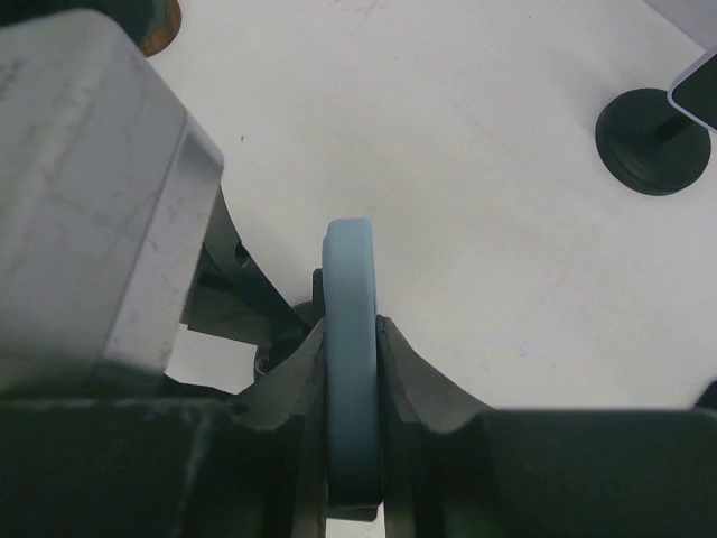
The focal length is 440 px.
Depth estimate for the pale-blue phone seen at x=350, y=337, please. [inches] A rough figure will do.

The distance between the lens and the pale-blue phone seen at x=350, y=337 is 4 in.

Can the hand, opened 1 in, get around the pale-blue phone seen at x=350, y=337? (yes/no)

yes

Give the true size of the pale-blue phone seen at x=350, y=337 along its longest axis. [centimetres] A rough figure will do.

Taking its longest dimension, the pale-blue phone seen at x=350, y=337 measures about 7 cm.

